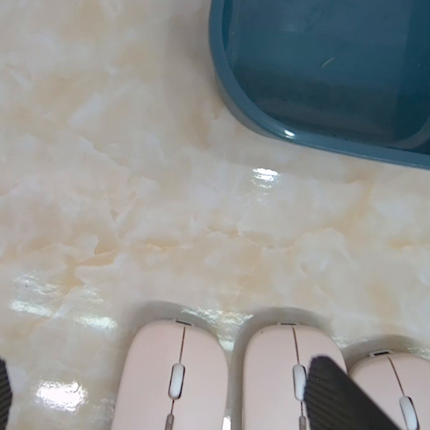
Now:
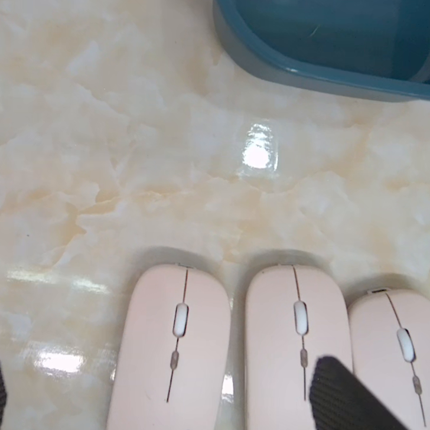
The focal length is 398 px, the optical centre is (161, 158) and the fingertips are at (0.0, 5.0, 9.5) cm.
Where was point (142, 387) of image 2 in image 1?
out of view
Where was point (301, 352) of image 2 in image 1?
[300, 419]
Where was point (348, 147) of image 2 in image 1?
[349, 204]
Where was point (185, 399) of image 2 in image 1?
out of view
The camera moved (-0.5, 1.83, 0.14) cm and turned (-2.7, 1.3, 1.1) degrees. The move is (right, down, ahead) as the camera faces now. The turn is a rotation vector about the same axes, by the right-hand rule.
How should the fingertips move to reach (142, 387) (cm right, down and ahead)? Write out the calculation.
In image 1: out of view, so can't triangulate
Estimated depth ≈ 20.6 cm
Right of the camera ≈ -0.9 cm
Down from the camera ≈ 11.1 cm
Offset = (right, down, depth) − fingertips = (-0.9, 11.1, 20.6) − (0.0, 5.0, 9.5) = (-0.9, 6.1, 11.1) cm
Would closing now pinch that exact spot? no
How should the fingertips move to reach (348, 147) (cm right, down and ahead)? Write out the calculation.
In image 1: (349, 204)
Lens distortion: small, but non-square pixels can throw off triangulation
Estimated depth ≈ 23.5 cm
Right of the camera = (x − centre x) × depth ÷ focal length = (348 − 161) × 23.5 ÷ 398 = 11.0 cm
Down from the camera = (y − centre y) × depth ÷ focal length = (147 − 158) × 23.5 ÷ 398 = -0.6 cm
Offset = (right, down, depth) − fingertips = (11.0, -0.6, 23.5) − (0.0, 5.0, 9.5) = (11.0, -5.6, 14.0) cm
Would closing now pinch that exact spot? no
